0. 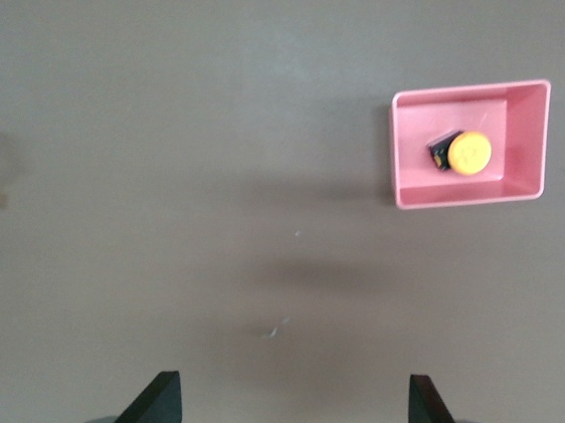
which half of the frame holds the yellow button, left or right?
right

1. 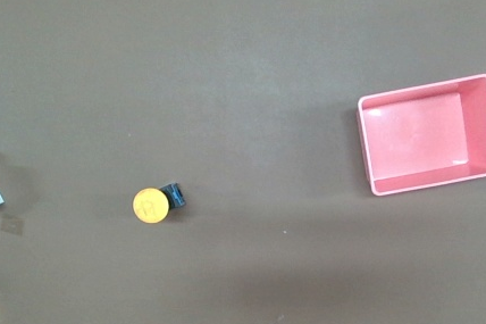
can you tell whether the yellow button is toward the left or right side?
left

